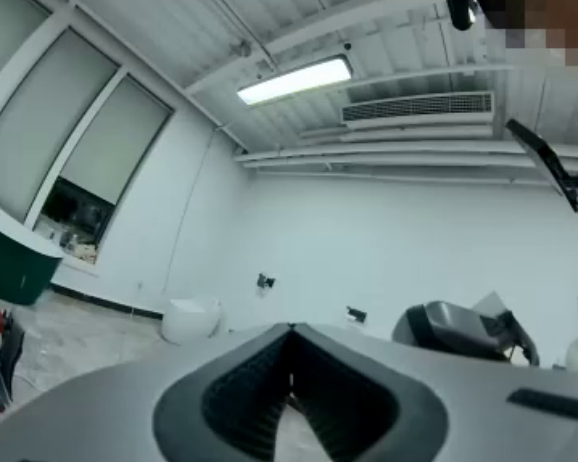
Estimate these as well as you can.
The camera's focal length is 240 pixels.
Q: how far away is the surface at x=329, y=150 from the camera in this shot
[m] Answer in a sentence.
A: The surface at x=329, y=150 is at a depth of 2.457 m.
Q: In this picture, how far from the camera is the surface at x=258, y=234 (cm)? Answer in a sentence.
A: The surface at x=258, y=234 is at a depth of 319.1 cm.
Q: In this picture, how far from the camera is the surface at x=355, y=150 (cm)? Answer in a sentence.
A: From the lens, the surface at x=355, y=150 is about 226.3 cm away.
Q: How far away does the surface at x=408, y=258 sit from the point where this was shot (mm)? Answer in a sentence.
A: From where the picture was taken, the surface at x=408, y=258 is about 2097 mm away.
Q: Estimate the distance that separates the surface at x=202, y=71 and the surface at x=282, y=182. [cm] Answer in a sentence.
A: distance from the surface at x=202, y=71 to the surface at x=282, y=182 is roughly 175.6 cm
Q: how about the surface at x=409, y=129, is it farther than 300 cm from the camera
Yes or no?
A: No
